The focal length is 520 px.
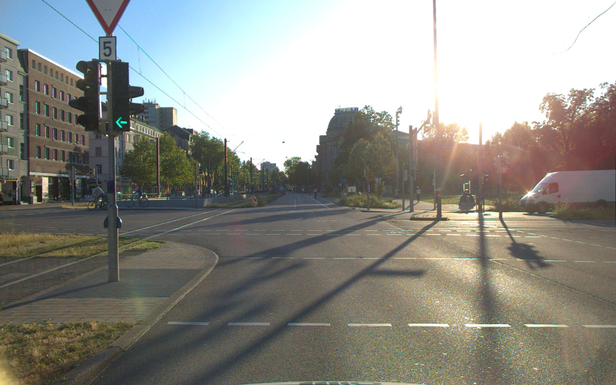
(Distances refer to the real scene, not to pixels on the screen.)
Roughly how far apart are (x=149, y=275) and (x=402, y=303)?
472cm

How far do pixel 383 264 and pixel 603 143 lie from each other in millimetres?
59782

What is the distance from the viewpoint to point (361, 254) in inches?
495

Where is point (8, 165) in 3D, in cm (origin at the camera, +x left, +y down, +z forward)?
(3970, -299, 6747)

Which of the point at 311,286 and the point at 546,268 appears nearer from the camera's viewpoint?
the point at 311,286

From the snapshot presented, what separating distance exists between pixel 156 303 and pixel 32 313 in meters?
1.47

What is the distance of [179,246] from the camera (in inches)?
550

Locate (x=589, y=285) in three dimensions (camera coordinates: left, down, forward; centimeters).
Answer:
(-461, 152, 862)

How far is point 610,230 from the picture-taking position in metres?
20.4

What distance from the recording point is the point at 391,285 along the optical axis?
8.53 meters

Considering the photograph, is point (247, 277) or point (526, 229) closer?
point (247, 277)

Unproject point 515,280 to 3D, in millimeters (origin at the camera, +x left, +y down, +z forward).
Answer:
(-3500, 1508, 8945)

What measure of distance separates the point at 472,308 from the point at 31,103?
7990cm

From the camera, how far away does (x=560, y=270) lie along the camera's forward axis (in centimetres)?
1016

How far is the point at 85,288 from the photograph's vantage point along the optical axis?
8094 millimetres

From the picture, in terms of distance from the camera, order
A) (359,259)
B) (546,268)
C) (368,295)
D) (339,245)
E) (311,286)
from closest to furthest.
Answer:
(368,295), (311,286), (546,268), (359,259), (339,245)

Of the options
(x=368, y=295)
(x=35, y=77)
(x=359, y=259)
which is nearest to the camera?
(x=368, y=295)

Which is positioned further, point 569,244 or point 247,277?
point 569,244

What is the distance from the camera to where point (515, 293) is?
787cm

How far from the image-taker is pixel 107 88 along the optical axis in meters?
8.58

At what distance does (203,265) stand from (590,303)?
6920 millimetres

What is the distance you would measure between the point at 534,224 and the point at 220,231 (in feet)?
44.8

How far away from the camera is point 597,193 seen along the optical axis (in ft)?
114
